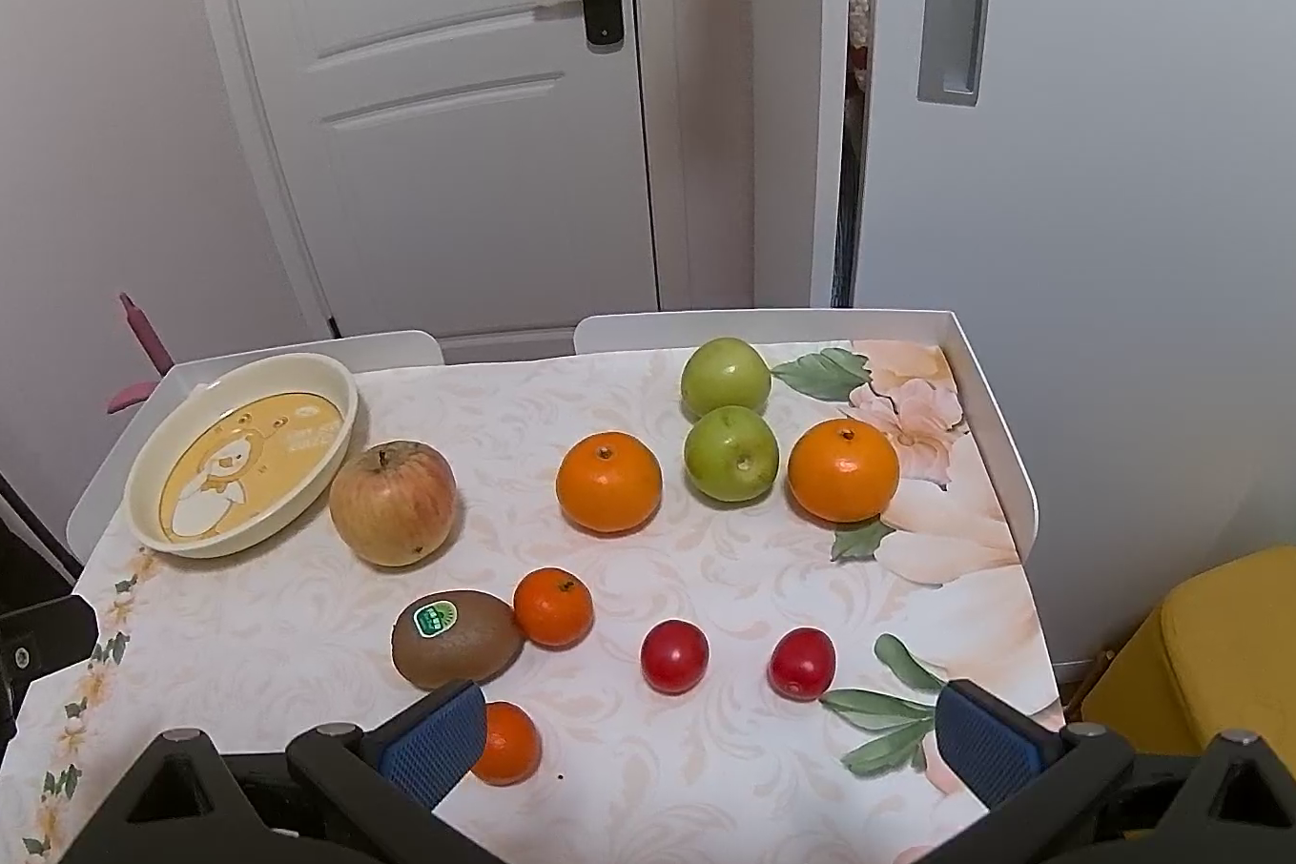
Q: Not the length, the width: how wide is the green fruit @ <731, 454>? Report lengths in cm.
A: I'd estimate 5.1 centimeters.
Q: Give me the width of the small orange @ <842, 466>, please. Report lengths in cm.
A: Close to 6.1 centimeters.
Q: Tell me how far into the scene the kiwi @ <456, 635> sits, measured from the camera. Report lengths in cm.
A: That's 31.6 centimeters.
Q: Which is nearest the camera out of the green fruit @ <731, 454> and the red cherry tomato @ <673, 656>?
A: The red cherry tomato is in front.
Q: Do you know how wide the red cherry tomato @ <673, 656> is? Report lengths in cm.
A: Probably around 3.1 centimeters.
